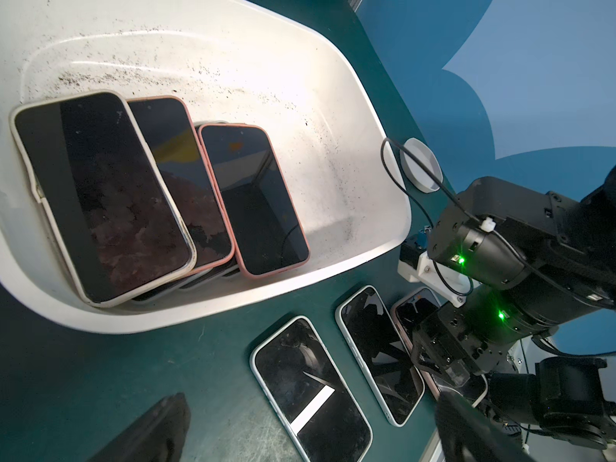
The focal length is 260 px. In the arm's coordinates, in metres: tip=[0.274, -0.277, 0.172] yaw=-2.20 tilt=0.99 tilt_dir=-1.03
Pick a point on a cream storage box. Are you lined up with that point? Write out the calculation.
Cream storage box: at (308, 100)
Going straight down, the gripper lands at: (217, 381)
Offset right in the image: about 0.076 m
Offset up in the image: about 0.341 m
Image right, in the arm's axes = (cos(yaw), sin(yaw)) = (cos(-2.20), sin(-2.20)) = (-0.589, -0.808)
Image up, in the arm's axes = (-sin(yaw), cos(yaw)) = (0.808, -0.589)
Move = offset right * image right + offset up * image up = 0.076 * (-0.589, -0.808) + 0.341 * (0.808, -0.589) = (0.231, -0.262) m
New position = tip + move = (0.274, -0.277) + (0.231, -0.262) = (0.505, -0.539) m
Distance to move = sqrt(0.231^2 + (-0.262)^2) = 0.349 m
Lined up (within 0.02 m)? 0.349 >= 0.02, so no
